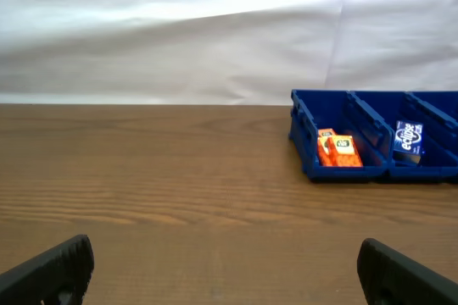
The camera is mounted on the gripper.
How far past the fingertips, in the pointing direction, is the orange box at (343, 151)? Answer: approx. 284 millimetres
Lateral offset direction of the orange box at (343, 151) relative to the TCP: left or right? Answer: right
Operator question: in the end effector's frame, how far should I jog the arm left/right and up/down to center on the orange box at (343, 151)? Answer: right by 154 millimetres and down by 95 millimetres
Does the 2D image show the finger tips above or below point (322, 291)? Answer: above
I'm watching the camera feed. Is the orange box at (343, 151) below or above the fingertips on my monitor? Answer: above
